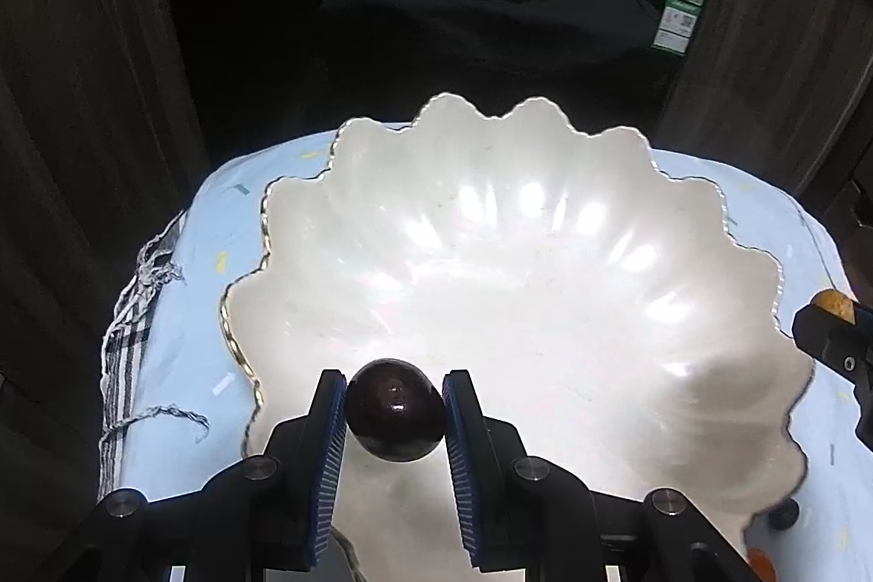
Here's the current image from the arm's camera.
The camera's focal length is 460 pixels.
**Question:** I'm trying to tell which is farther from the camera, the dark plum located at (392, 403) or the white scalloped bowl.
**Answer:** the white scalloped bowl

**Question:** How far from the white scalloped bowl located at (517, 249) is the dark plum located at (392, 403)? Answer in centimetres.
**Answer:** 18.4 cm

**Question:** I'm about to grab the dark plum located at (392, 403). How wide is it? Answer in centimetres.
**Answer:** 2.3 cm

